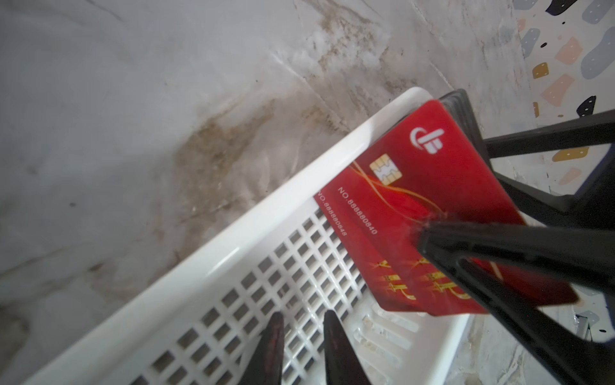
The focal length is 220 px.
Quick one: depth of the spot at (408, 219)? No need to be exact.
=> Looks like 85 mm.
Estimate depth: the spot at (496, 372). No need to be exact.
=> About 203 mm from the camera.
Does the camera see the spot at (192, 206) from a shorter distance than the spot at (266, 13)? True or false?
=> True
